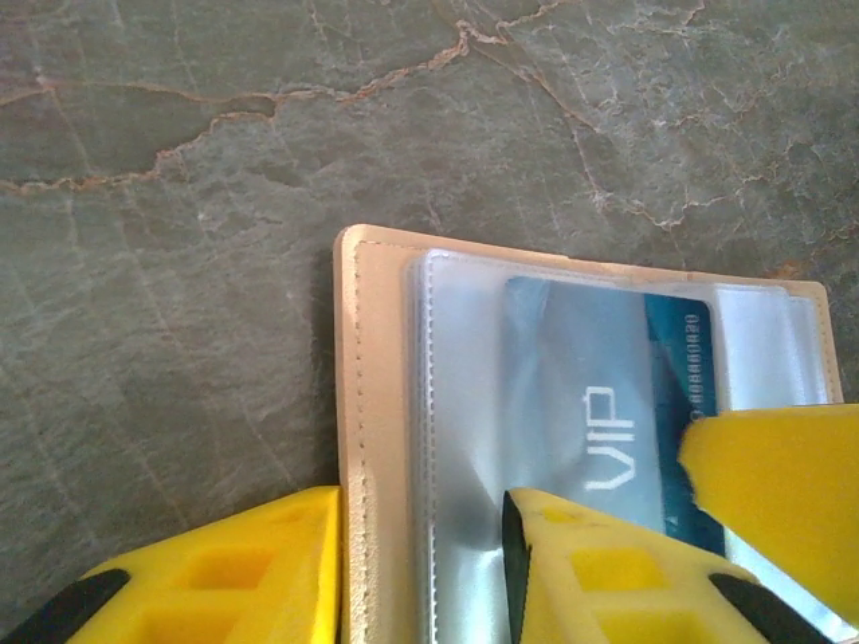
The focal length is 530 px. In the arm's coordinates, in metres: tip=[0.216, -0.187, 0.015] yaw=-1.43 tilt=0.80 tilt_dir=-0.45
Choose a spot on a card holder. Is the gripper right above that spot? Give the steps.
Card holder: pixel (373, 403)
Spot straight below the gripper: (429, 518)
Gap right in the image ~ -0.012 m
Gap up in the image ~ 0.021 m
Image right, in the arm's axes = (cos(yaw), sin(yaw)) = (cos(-1.43), sin(-1.43)) = (0.140, -0.990)
Image up, in the arm's axes = (-sin(yaw), cos(yaw)) = (0.990, 0.140)
Move = gap right * image right + gap up * image up = -0.012 * (0.140, -0.990) + 0.021 * (0.990, 0.140) = (0.019, 0.015) m
Target = tip + move = (0.216, -0.187) + (0.019, 0.015) = (0.235, -0.172) m
Length of the move = sqrt(0.019**2 + 0.015**2) = 0.024 m
Lined up (within 0.02 m)? 0.024 >= 0.02, so no
